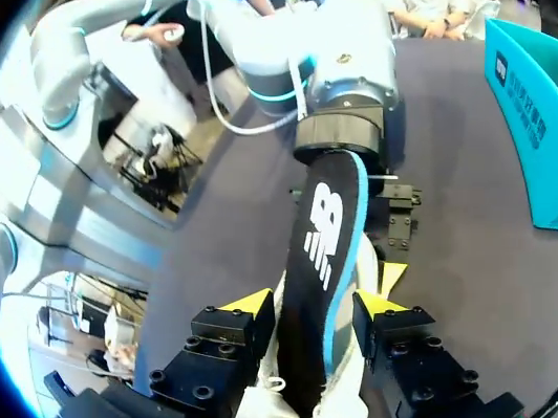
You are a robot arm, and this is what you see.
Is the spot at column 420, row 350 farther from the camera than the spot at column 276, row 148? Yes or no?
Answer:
No
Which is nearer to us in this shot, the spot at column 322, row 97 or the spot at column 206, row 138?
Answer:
The spot at column 322, row 97
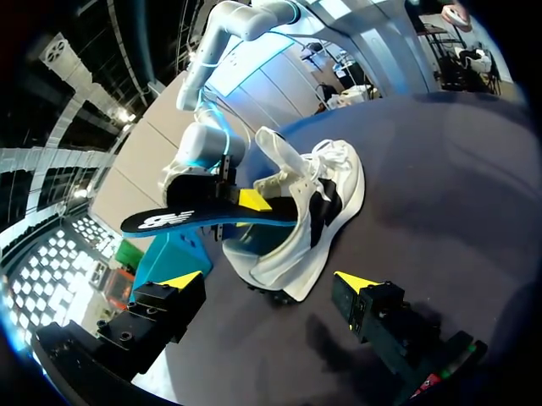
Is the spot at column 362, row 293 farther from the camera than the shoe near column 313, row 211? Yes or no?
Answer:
No
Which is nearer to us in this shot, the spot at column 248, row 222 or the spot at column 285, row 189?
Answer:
The spot at column 248, row 222
